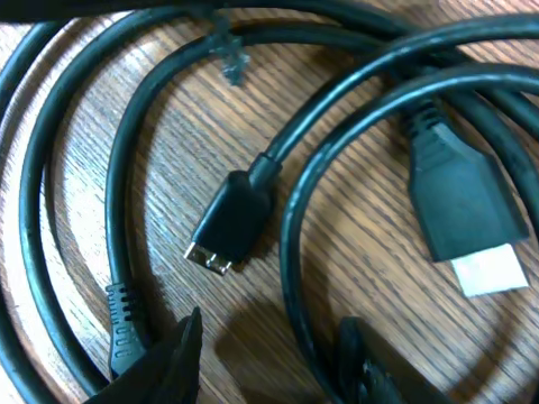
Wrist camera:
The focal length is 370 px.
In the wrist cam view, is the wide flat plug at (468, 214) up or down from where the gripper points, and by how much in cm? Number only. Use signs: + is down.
-3.3

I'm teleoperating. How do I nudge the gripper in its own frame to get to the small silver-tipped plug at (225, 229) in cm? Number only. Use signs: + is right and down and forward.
-1.3, -2.5, 1.2

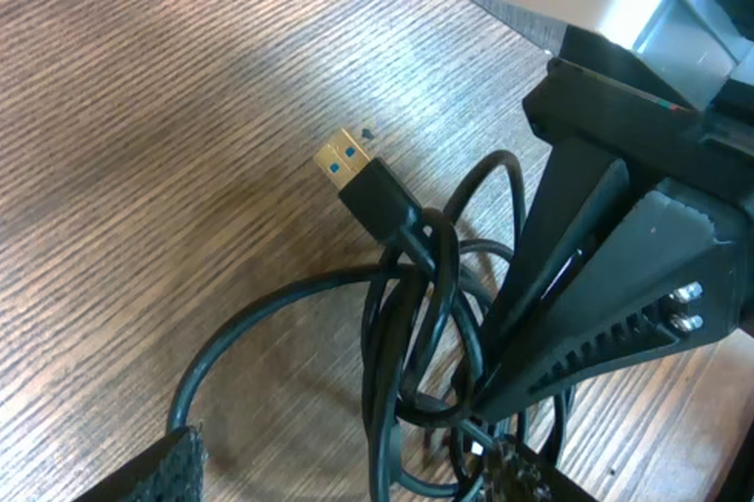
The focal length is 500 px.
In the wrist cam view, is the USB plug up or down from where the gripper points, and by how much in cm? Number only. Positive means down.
-4.0

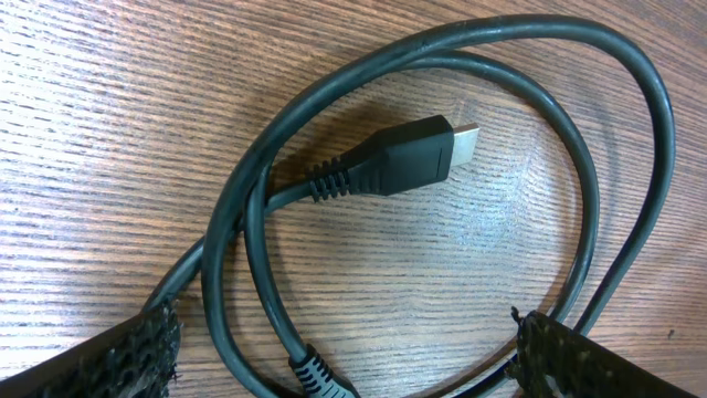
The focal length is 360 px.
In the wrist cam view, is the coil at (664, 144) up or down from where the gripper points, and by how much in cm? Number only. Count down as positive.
-2.9

